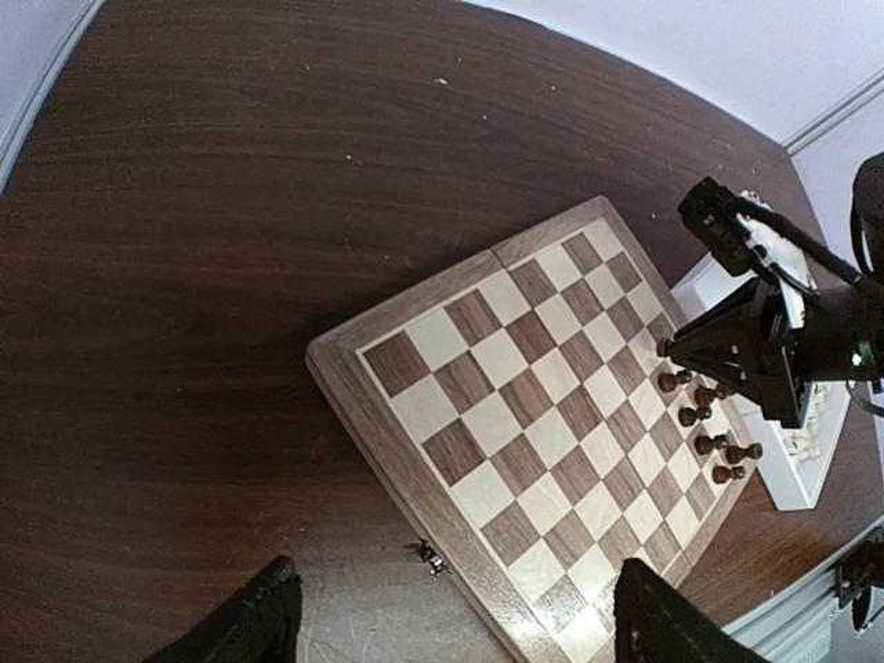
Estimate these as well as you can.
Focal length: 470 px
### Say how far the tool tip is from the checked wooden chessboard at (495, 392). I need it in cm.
around 19.5 centimeters

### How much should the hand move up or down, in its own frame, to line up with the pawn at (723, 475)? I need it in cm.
14.4 centimeters down

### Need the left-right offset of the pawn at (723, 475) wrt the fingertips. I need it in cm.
21.4 centimeters to the right

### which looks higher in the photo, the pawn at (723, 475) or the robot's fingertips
the pawn at (723, 475)

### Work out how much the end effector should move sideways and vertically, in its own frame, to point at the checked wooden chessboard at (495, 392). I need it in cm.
2.1 centimeters to the right / 5.7 centimeters down

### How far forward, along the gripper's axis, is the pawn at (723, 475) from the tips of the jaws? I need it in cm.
around 19.2 centimeters

